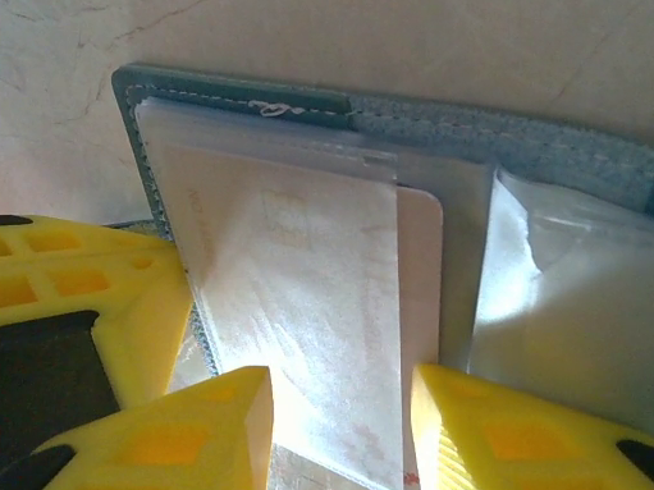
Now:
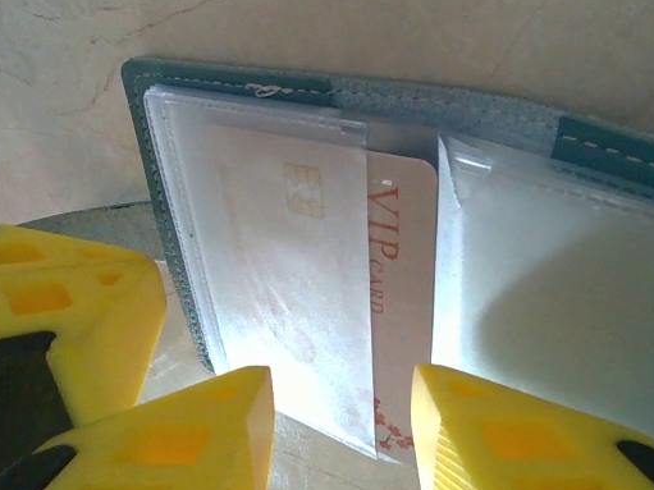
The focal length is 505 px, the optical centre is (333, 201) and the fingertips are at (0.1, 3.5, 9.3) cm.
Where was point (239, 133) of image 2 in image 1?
[243, 158]
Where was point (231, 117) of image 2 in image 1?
[232, 139]
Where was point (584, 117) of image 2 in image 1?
out of view
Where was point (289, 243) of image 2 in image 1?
[302, 280]
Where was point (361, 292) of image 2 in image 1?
[388, 336]
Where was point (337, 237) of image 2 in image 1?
[359, 278]
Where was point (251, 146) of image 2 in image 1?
[255, 173]
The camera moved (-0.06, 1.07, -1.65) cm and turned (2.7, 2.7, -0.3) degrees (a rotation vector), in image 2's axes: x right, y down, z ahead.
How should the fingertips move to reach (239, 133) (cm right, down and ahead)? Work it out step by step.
Match in image 1: (243, 158)
Lens distortion: small
Without the rotation = (243, 158) rotated by (-2.7, -2.7, 0.3) degrees = (219, 181)
Shift in y = 181 - 133 = 48 px
Pixels from centre = 181 - 201 = -20 px
Depth = (focal length * move down - pixels from centre * move ahead) / shift = (505 * 1.07 - (-20) * (-1.65)) / 48 = (540.35 - 33) / 48 = 507.35 / 48 = 10.6 cm
Right of the camera = (x - centre x) * depth / focal length = (239 - 333) * 10.6 / 505 = -2.0 cm
Down from the camera = (y - centre y) * depth / focal length = (133 - 201) * 10.6 / 505 = -1.4 cm
From the fingertips = (right, down, depth) - fingertips = (-2.0, -1.4, 10.6) - (0.1, 3.5, 9.3) = (-2.1, -4.9, 1.3) cm
Between the fingers? no
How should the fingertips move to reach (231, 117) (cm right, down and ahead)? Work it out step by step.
Match in image 1: (232, 139)
Lens distortion: small
Without the rotation = (232, 139) rotated by (-2.7, -2.7, 0.3) degrees = (208, 162)
Shift in y = 162 - 117 = 45 px
Pixels from centre = 162 - 201 = -39 px
Depth = (focal length * move down - pixels from centre * move ahead) / shift = (505 * 1.07 - (-39) * (-1.65)) / 45 = (540.35 - 64.35) / 45 = 476 / 45 = 10.6 cm
Right of the camera = (x - centre x) * depth / focal length = (231 - 333) * 10.6 / 505 = -2.1 cm
Down from the camera = (y - centre y) * depth / focal length = (117 - 201) * 10.6 / 505 = -1.8 cm
From the fingertips = (right, down, depth) - fingertips = (-2.1, -1.8, 10.6) - (0.1, 3.5, 9.3) = (-2.2, -5.3, 1.3) cm
Between the fingers? no
